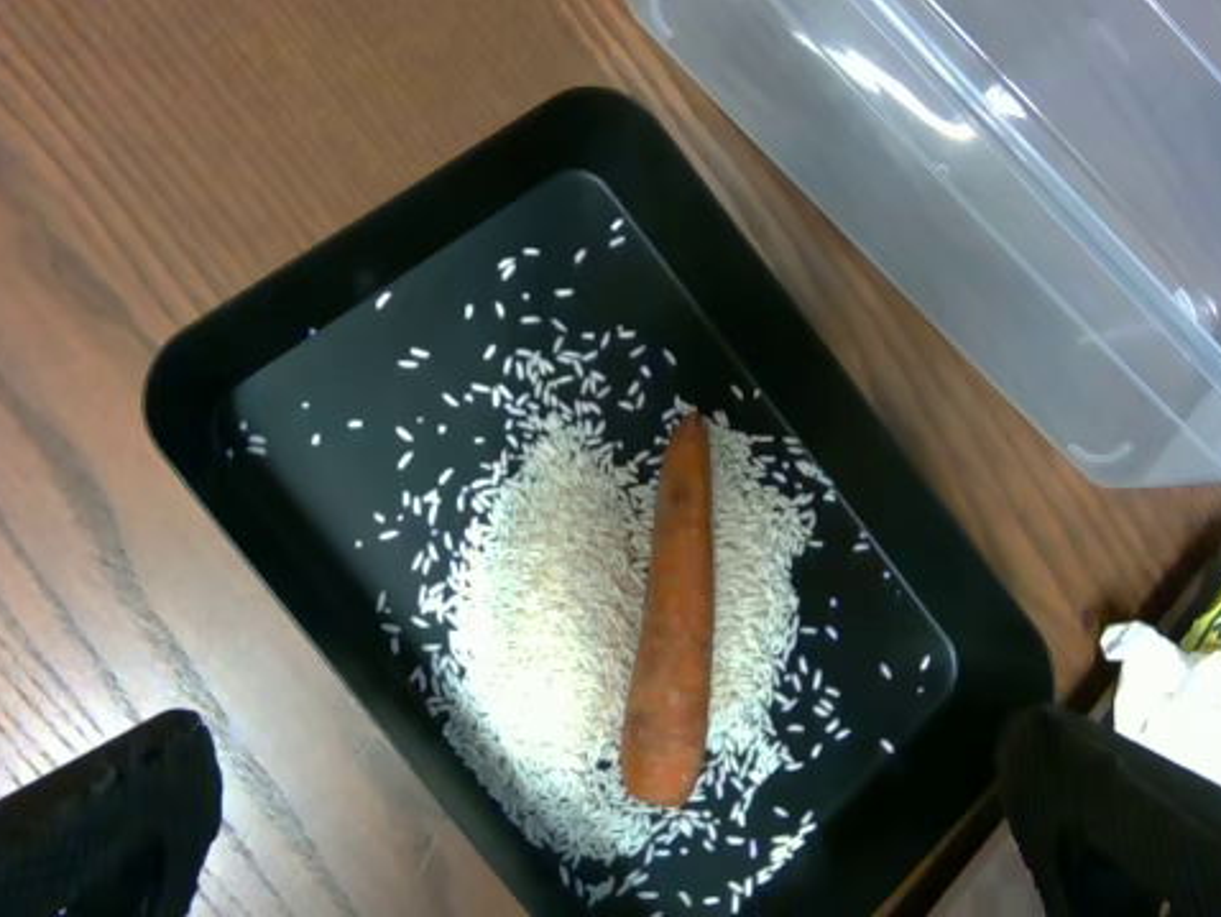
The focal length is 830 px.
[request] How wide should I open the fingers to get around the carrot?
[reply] 22 mm
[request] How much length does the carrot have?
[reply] 127 mm
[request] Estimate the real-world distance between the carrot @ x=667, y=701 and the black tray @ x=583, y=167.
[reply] 190 mm
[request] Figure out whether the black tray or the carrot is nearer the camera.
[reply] the carrot
